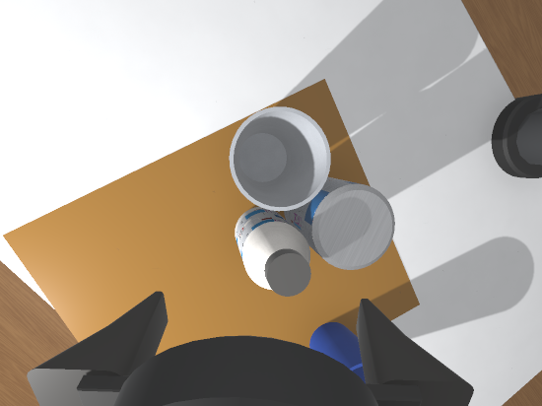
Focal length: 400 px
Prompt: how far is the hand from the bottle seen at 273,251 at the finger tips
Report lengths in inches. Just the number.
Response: 4.4

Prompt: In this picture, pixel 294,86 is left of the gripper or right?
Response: right

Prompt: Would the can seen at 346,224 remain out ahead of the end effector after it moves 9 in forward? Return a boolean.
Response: False

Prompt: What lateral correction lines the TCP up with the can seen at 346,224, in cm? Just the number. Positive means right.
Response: 5.1

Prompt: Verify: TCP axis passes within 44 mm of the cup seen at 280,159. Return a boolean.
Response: True

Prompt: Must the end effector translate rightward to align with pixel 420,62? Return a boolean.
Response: True

